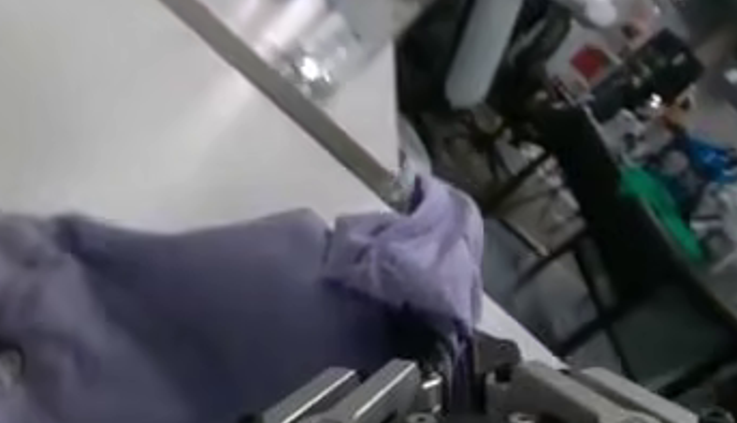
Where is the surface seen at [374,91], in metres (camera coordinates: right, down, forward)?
(0.009, -0.144, 0.842)

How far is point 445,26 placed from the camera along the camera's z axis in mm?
2565

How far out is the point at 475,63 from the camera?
2276mm

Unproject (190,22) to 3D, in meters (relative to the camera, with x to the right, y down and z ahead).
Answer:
(-0.155, -0.166, 0.624)

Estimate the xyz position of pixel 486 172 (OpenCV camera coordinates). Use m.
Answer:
(0.700, -0.229, 4.143)

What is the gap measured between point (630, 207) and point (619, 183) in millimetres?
151

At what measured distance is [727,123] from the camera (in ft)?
23.750

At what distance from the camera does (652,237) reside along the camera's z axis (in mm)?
2384

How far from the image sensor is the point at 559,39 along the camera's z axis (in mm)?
3892

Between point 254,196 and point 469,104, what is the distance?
195.6 centimetres

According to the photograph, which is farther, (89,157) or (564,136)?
(564,136)

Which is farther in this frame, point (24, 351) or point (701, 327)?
point (701, 327)

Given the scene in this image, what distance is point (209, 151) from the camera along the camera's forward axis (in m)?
0.474

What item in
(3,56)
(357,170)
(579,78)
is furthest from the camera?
(579,78)

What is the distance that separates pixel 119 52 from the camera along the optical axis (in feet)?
1.538

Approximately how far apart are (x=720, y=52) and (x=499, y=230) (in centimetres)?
477.1

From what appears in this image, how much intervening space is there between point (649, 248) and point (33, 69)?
90.08 inches

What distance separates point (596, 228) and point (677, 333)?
507 millimetres

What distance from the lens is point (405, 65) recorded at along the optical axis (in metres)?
2.679

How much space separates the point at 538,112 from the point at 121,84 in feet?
10.989

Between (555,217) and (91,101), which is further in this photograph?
(555,217)

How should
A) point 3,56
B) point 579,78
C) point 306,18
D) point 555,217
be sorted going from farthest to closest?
point 579,78 > point 555,217 > point 306,18 > point 3,56

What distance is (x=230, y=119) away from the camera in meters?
0.524
